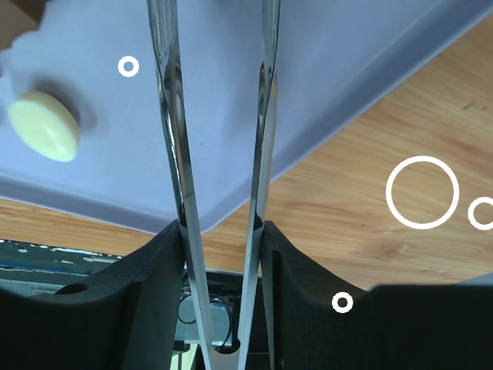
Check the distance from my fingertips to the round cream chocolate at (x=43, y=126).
around 94 millimetres
